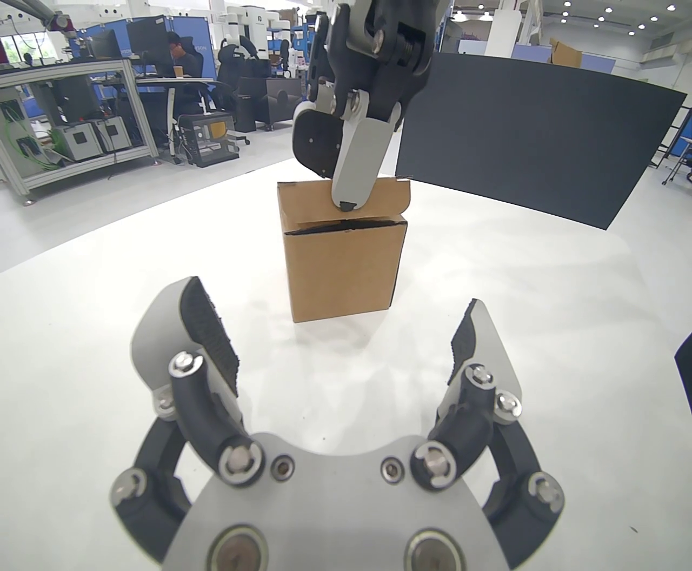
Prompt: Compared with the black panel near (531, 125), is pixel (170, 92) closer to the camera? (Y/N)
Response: N

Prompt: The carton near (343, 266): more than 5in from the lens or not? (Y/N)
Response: Y

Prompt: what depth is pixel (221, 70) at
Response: About 3.161m from the camera.

